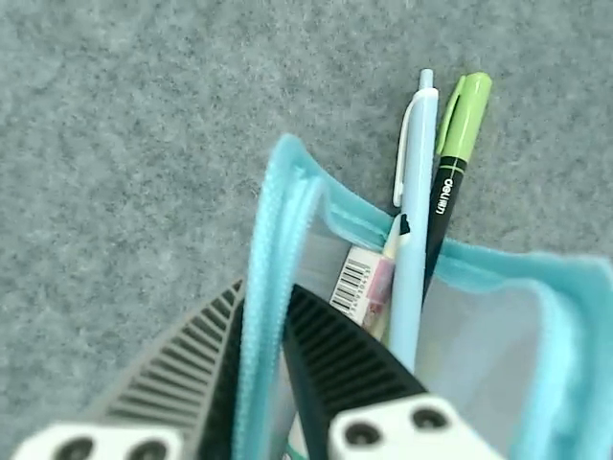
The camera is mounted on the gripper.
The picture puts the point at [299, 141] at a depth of 158 millimetres.
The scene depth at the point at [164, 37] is 144 millimetres.
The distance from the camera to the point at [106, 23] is 139 millimetres.
